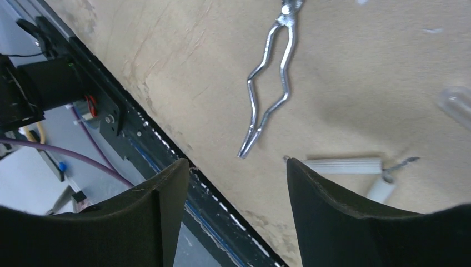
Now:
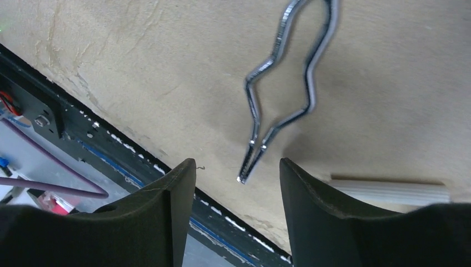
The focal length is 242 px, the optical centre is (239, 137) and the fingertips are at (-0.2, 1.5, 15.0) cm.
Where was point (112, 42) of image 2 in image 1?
[172, 58]
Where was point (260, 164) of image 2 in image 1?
[258, 151]
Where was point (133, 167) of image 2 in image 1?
[163, 164]
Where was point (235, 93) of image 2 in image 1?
[243, 90]
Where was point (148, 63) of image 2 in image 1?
[191, 71]
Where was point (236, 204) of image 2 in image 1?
[240, 198]
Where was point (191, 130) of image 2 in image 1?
[212, 124]
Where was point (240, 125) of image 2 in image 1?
[245, 116]
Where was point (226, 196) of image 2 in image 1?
[232, 189]
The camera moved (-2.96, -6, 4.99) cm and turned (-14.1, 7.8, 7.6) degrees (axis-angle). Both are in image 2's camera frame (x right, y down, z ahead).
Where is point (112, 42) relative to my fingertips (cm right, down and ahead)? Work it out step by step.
In image 1: (172, 58)
Lens distortion: small
Corrected for the turn = (172, 58) rotated by (14.1, -7.8, -7.6) degrees = (108, -8)
Disparity in y = -8 - 42 = -50 px
Pixels from centre = -8 - 137 = -145 px
Depth = (focal length * move down - pixels from centre * move ahead) / disparity = (242 * (-6) - (-145) * 4.99) / (-50) = (-1452 - (-723.55)) / (-50) = -728.45 / (-50) = 14.6 cm
Right of the camera = (x - centre x) * depth / focal length = (112 - 239) * 14.6 / 242 = -7.7 cm
Down from the camera = (y - centre y) * depth / focal length = (42 - 137) * 14.6 / 242 = -5.7 cm
From the fingertips = (right, down, depth) - fingertips = (-7.7, -5.7, 14.6) - (-0.2, 1.5, 15.0) = (-7.5, -7.2, -0.4) cm
Between the fingers? no
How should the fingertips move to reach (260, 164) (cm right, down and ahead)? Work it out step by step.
In image 1: (258, 151)
Lens distortion: small
Corrected for the turn = (258, 151) rotated by (14.1, -7.8, -7.6) degrees = (223, 91)
Disparity in y = 91 - 164 = -73 px
Pixels from centre = 91 - 137 = -46 px
Depth = (focal length * move down - pixels from centre * move ahead) / disparity = (242 * (-6) - (-46) * 4.99) / (-73) = (-1452 - (-229.54)) / (-73) = -1222.46 / (-73) = 16.7 cm
Right of the camera = (x - centre x) * depth / focal length = (260 - 239) * 16.7 / 242 = 1.4 cm
Down from the camera = (y - centre y) * depth / focal length = (164 - 137) * 16.7 / 242 = 1.9 cm
From the fingertips = (right, down, depth) - fingertips = (1.4, 1.9, 16.7) - (-0.2, 1.5, 15.0) = (1.6, 0.4, 1.7) cm
Between the fingers? maybe
